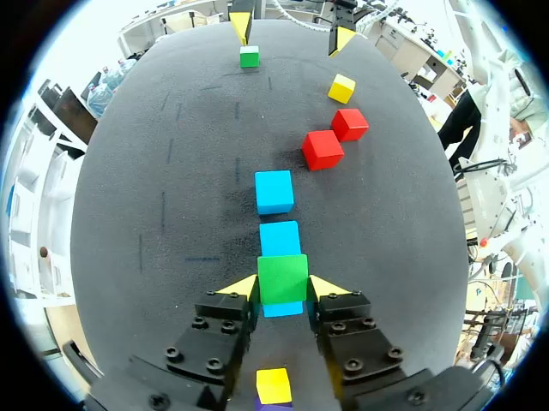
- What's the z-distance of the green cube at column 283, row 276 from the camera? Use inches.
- Around 4.0 in.
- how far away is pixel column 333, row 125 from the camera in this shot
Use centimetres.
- Around 20.5 cm.
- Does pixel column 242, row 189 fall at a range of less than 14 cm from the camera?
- No.
